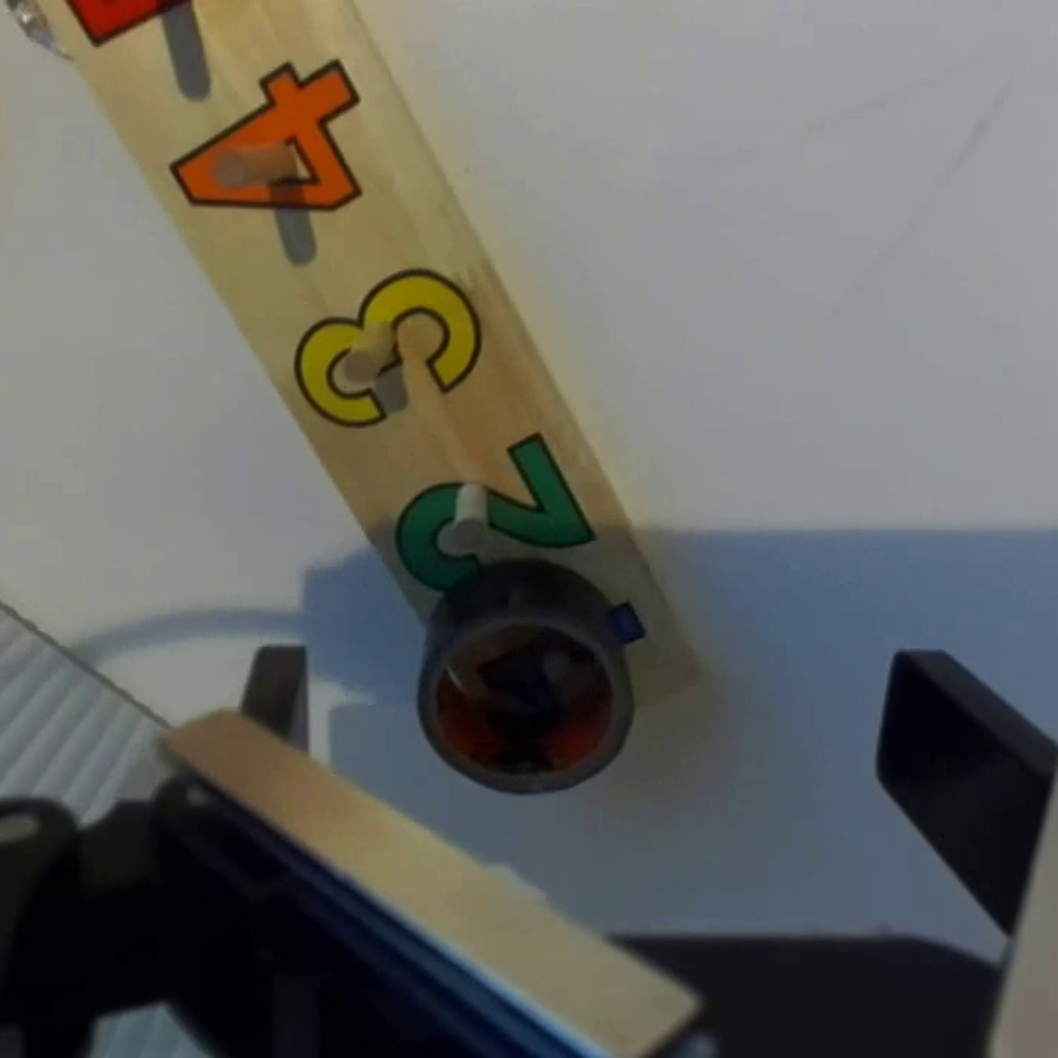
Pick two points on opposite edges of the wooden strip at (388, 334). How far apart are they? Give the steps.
Real size ≈ 5.3 cm
Endpoints: (284, 399), (494, 269)
Size in the image = sqrt((494 - 284)^2 + (399 - 269)^2) = 247 px
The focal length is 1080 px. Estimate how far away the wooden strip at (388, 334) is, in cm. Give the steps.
Depth = focal length * real size / size in the image = 1080 * 5.3 / 247 = 23.2 cm
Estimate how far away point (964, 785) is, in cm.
14.1
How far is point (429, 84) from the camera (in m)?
0.219
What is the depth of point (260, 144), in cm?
21.6
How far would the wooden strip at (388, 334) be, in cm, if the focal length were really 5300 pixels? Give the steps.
Depth = focal length * real size / size in the image = 5300 * 5.3 / 247 = 113.7 cm
